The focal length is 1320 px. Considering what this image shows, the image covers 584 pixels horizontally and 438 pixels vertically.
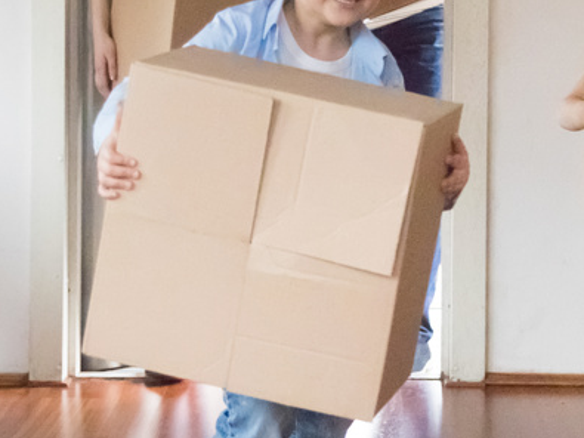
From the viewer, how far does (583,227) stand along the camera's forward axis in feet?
9.51

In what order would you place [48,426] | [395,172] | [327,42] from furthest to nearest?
[48,426]
[327,42]
[395,172]

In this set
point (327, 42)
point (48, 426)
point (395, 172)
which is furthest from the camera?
point (48, 426)

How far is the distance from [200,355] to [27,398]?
142 cm

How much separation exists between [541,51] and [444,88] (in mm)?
229

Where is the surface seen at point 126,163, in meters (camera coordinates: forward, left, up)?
(1.48, 0.18, 0.06)

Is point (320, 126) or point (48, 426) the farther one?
point (48, 426)

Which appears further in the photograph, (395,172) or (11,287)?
(11,287)

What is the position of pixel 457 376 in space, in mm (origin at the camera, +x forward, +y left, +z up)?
(2933, -367, -347)

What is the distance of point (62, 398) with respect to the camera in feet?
9.31

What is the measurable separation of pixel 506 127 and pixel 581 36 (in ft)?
0.85

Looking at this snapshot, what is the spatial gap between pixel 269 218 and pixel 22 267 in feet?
5.23

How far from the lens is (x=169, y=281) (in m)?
1.51

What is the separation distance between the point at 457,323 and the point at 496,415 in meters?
0.27

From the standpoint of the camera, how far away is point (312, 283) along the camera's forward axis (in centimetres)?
146

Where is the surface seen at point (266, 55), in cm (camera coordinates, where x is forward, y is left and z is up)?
(181, 3, 23)

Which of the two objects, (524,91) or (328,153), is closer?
(328,153)

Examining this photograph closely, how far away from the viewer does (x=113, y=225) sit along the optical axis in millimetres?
1510

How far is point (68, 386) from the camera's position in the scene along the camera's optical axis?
9.65 ft

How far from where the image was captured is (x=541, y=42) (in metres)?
2.86

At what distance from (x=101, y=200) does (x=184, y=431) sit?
27.0 inches

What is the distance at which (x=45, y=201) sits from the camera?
291 cm

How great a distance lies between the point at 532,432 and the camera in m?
2.58
